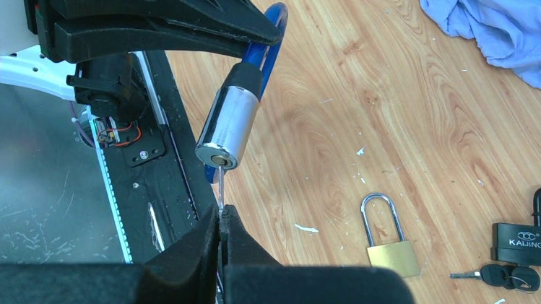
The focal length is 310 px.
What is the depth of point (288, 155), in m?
0.47
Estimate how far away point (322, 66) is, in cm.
48.9
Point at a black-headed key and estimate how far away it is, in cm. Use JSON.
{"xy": [492, 274], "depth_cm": 38.9}
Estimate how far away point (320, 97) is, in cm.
48.0
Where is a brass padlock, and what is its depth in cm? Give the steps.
Location: (391, 249)
Edge pixels: (368, 243), (402, 231)
Apparent span = sqrt((402 - 368)^2 + (243 - 231)^2) = 36 px
Physical span: about 4.8 cm
Distance = focal length * physical span / apparent span = 310 * 4.8 / 36 = 41.3 cm
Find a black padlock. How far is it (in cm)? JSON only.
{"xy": [518, 242], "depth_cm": 37.6}
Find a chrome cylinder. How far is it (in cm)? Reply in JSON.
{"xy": [228, 130], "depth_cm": 15.6}
